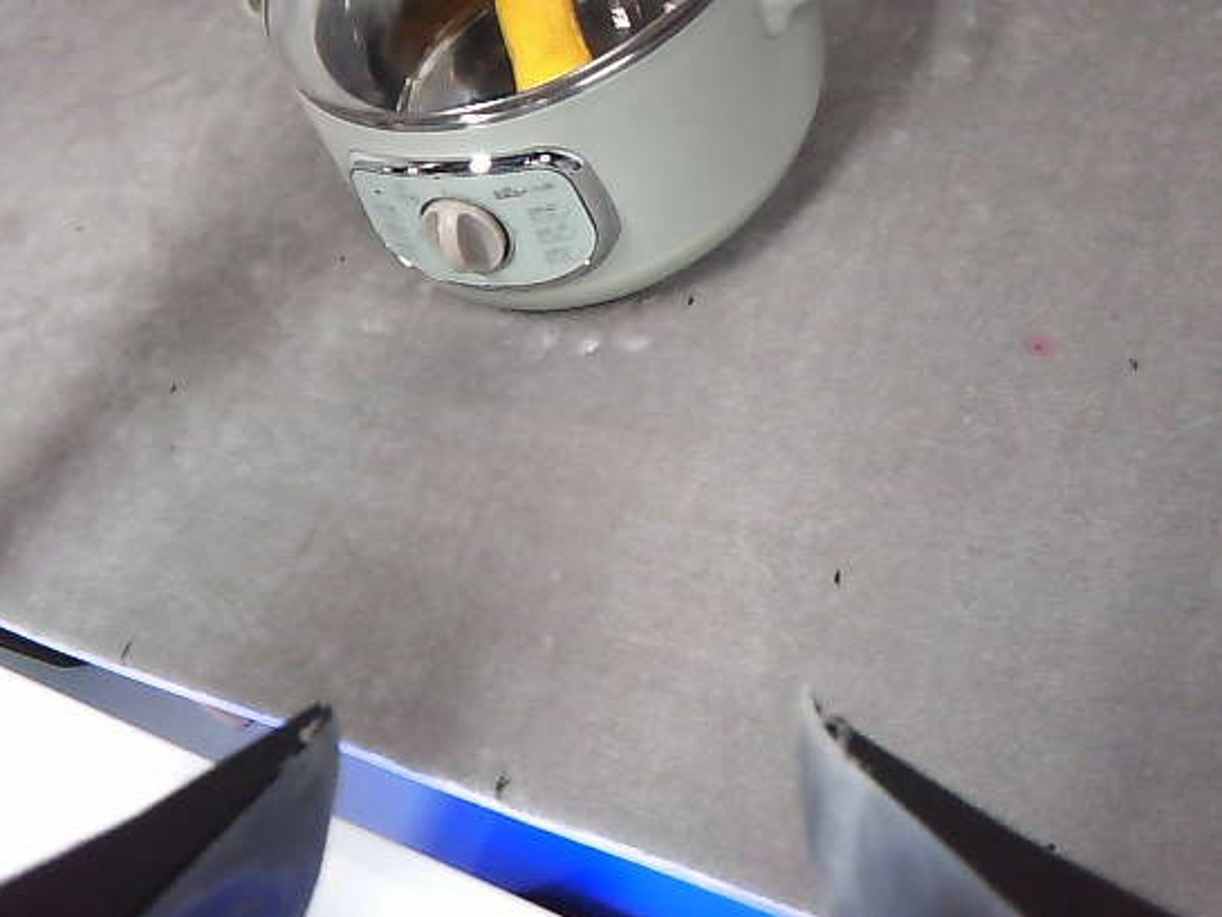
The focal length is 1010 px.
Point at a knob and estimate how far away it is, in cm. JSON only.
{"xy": [471, 241], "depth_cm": 43.5}
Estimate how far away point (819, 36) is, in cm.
45.9
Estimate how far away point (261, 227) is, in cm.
61.2
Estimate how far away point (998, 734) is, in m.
0.366
